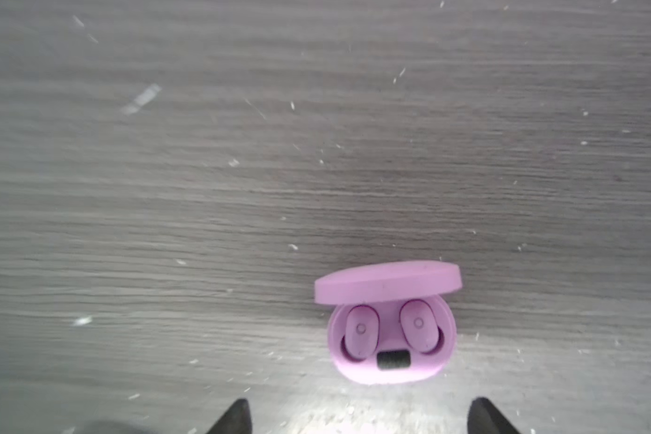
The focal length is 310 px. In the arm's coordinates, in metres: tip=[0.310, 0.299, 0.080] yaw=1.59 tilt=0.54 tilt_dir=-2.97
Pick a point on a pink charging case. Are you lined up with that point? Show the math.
Pink charging case: at (390, 335)
Where the gripper would land: (377, 368)
Offset right in the picture ≈ 0.005 m
Offset up in the picture ≈ 0.012 m
Picture right, in the arm's axes = (cos(yaw), sin(yaw)) = (cos(1.59), sin(1.59)) = (-0.019, 1.000)
Picture up, in the arm's axes = (-sin(yaw), cos(yaw)) = (-1.000, -0.019)
Move = offset right · picture right + offset up · picture up = 0.005 · (-0.019, 1.000) + 0.012 · (-1.000, -0.019) = (-0.012, 0.005) m
Target = tip + move = (0.310, 0.299) + (-0.012, 0.005) = (0.298, 0.304) m
Distance to move = √((-0.012)² + 0.005²) = 0.013 m
Lined up (within 0.02 m)? 0.013 < 0.02, so yes
